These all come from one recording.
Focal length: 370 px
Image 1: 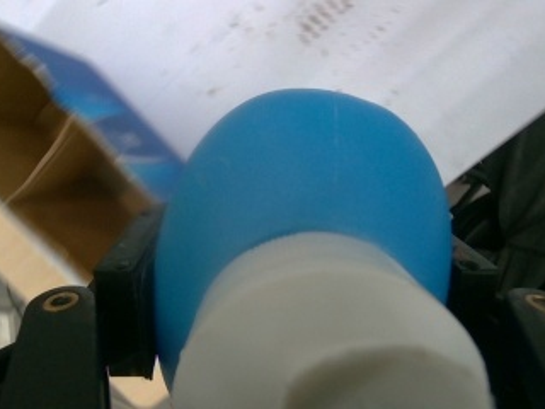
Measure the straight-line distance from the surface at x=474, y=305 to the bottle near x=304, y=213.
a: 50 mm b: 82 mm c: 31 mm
a

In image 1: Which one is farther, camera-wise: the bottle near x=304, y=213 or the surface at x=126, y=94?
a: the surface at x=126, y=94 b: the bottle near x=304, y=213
a

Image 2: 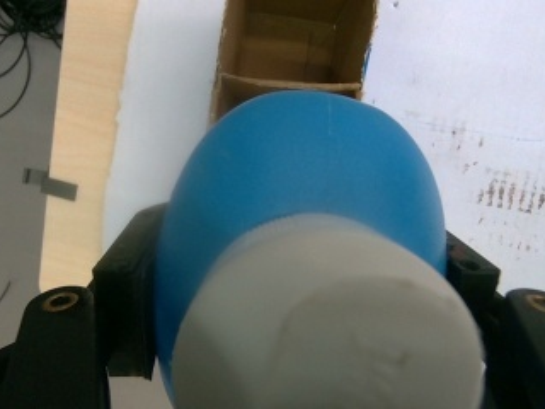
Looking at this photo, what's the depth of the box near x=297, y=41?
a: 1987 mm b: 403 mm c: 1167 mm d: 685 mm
b

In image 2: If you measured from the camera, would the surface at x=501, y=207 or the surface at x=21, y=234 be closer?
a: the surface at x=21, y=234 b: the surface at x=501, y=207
b

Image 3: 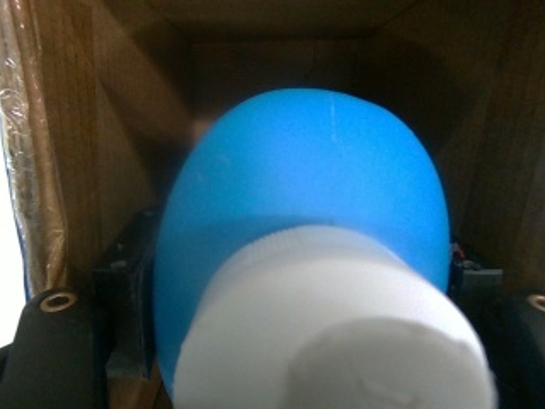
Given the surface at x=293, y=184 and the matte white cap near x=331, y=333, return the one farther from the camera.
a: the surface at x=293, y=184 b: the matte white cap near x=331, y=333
a

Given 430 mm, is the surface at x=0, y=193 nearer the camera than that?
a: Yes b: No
a

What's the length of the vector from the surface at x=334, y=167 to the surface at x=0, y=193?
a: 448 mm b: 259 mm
b

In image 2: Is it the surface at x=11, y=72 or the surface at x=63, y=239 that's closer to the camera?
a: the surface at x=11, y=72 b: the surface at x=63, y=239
b

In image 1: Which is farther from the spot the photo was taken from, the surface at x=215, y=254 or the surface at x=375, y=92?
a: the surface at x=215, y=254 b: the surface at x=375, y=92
b

